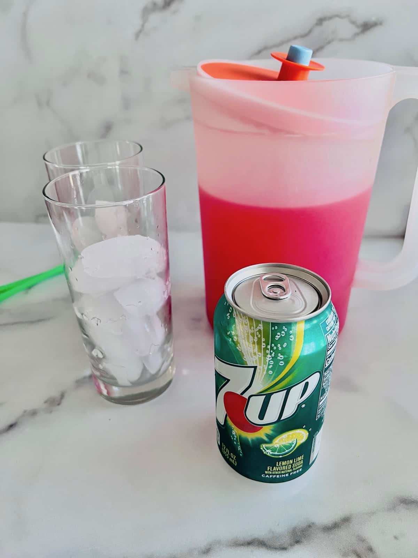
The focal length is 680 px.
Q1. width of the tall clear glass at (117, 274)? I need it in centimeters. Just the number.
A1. 6.3

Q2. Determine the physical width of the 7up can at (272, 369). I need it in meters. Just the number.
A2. 0.063

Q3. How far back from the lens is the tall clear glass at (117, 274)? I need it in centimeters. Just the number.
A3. 41.6

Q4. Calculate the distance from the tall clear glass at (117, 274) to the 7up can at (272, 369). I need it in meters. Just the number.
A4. 0.115

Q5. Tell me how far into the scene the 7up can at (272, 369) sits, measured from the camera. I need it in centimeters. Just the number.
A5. 36.7

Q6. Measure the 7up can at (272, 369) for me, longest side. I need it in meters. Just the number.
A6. 0.121

